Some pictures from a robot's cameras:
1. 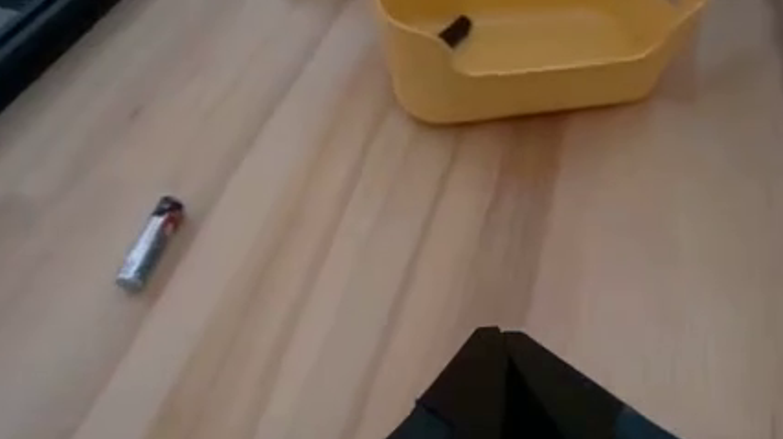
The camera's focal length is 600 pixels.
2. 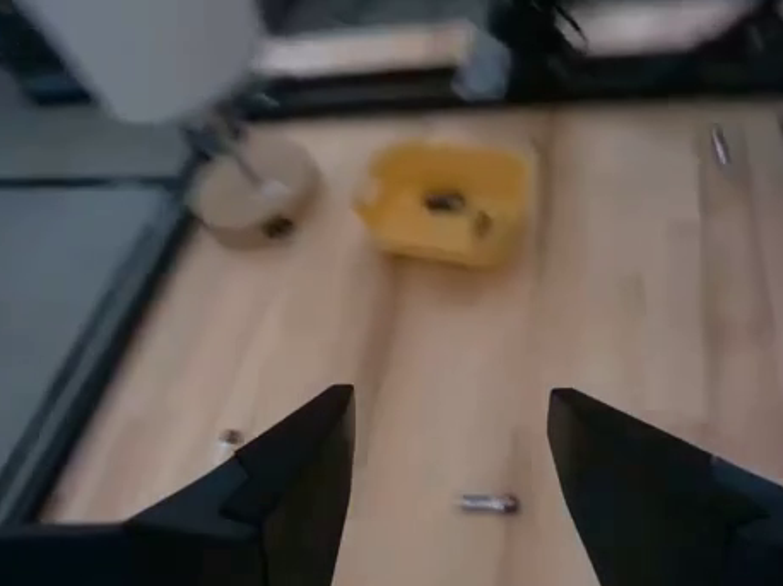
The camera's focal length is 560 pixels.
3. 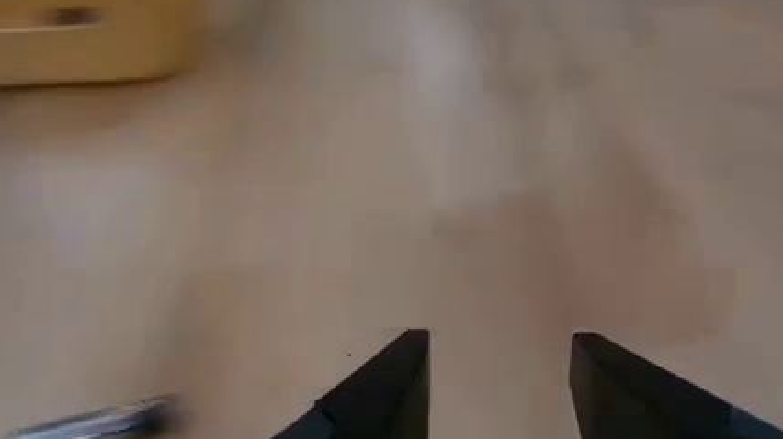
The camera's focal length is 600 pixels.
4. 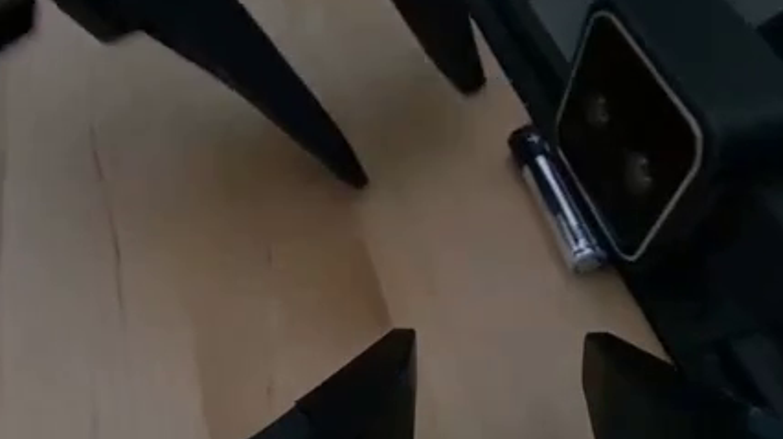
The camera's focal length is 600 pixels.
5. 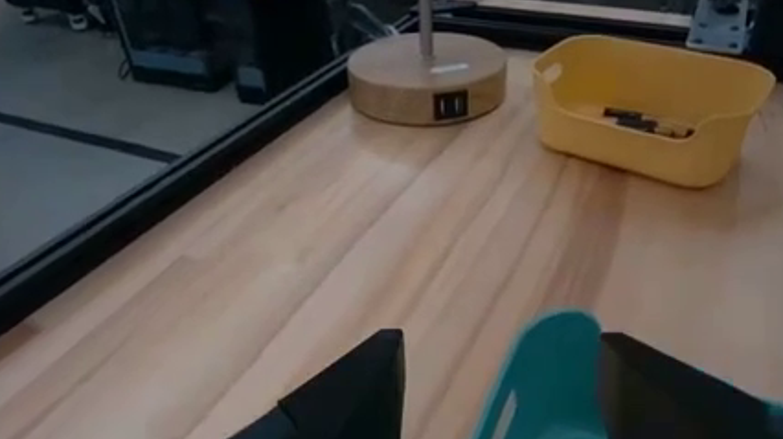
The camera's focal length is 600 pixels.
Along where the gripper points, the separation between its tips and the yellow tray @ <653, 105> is 39 centimetres.
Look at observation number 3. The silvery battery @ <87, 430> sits 14 centimetres from the gripper's fingertips.
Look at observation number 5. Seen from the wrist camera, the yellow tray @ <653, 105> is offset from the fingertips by 15 centimetres right.
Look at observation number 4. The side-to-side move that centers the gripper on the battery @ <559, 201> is 2 centimetres right.
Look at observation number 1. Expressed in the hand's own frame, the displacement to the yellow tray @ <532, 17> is 4 centimetres right, 7 centimetres up and 27 centimetres forward.
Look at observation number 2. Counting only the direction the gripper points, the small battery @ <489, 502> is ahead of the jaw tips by 23 centimetres.
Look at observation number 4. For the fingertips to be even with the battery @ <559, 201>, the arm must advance 5 centimetres.
